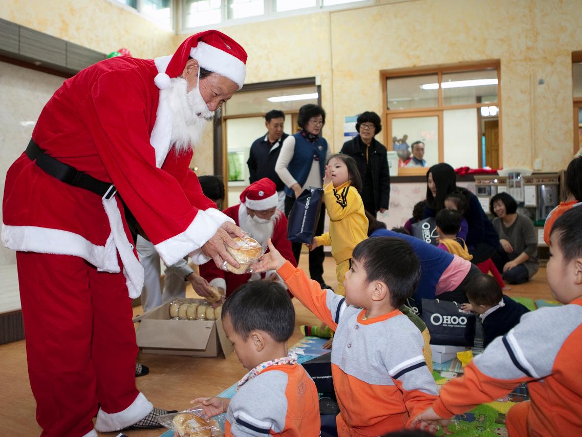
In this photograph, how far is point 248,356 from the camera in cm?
145

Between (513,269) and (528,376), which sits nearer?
(528,376)

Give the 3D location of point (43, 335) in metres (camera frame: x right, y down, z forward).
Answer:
(-0.78, 0.37, 1.52)

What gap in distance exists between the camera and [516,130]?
7103 mm

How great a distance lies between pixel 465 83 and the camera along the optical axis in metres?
7.63

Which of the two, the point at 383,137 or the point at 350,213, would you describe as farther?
the point at 383,137

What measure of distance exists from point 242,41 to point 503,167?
4812 millimetres

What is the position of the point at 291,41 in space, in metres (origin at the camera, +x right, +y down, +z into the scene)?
(0.01, -2.98, 8.11)

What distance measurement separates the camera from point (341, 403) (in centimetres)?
163

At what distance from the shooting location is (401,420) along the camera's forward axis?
154 centimetres

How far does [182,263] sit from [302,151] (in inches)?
70.4

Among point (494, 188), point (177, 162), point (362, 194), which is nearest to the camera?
point (177, 162)

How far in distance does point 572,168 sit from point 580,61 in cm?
532

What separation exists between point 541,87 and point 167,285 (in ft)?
20.3

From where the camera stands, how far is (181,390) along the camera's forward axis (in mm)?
2343

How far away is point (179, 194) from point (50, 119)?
51cm

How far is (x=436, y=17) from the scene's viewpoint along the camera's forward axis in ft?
24.1

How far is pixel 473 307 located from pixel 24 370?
256 cm

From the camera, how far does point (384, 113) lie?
7831mm

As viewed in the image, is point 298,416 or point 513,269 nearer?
point 298,416

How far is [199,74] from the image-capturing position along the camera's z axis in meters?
1.75

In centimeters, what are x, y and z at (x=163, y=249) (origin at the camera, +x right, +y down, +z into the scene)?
(-39, 9, 146)

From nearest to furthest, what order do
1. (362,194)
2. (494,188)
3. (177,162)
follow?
(177,162), (362,194), (494,188)
